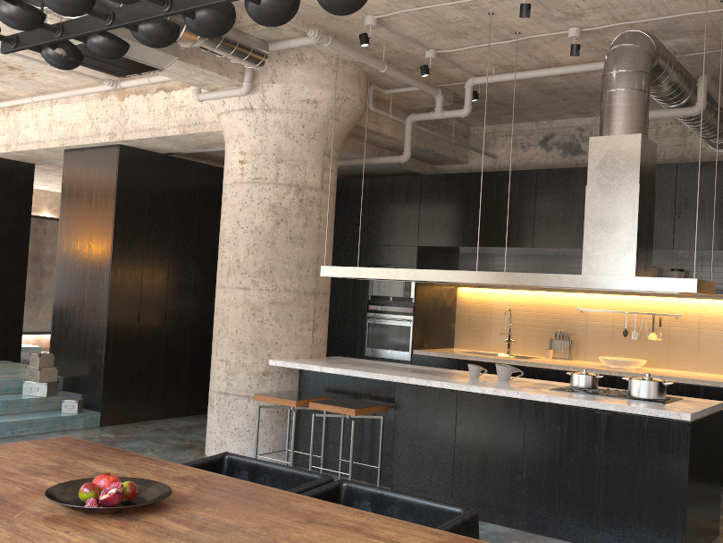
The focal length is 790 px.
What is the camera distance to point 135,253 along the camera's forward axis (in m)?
8.75

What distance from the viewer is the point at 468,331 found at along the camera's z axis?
32.8 ft

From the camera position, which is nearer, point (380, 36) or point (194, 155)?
point (380, 36)

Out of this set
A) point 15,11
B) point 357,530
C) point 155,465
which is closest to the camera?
point 357,530

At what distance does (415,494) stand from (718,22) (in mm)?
4269

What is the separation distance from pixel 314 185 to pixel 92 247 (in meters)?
2.96

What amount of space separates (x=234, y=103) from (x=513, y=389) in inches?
139

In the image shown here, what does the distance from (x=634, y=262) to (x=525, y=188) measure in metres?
3.28

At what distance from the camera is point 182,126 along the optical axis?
775 centimetres

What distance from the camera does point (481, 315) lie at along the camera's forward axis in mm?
9919

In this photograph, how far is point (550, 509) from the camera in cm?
535

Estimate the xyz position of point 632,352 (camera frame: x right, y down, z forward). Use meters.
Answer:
(3.02, 0.90, 8.80)

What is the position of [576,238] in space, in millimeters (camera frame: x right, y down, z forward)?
(2238, -344, 8201)

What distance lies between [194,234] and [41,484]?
6510mm

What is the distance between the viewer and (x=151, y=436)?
317 inches

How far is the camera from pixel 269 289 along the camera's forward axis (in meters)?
7.06

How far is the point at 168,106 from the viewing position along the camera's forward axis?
7895mm

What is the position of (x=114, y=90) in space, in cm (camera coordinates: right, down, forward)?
(-261, -191, 841)

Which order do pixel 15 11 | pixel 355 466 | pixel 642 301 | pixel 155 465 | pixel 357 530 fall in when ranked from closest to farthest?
pixel 357 530, pixel 15 11, pixel 155 465, pixel 355 466, pixel 642 301

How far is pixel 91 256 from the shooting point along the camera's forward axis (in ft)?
28.5

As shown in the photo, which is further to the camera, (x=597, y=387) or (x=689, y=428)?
(x=597, y=387)

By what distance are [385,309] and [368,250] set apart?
0.76 m

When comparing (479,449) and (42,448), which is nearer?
(42,448)
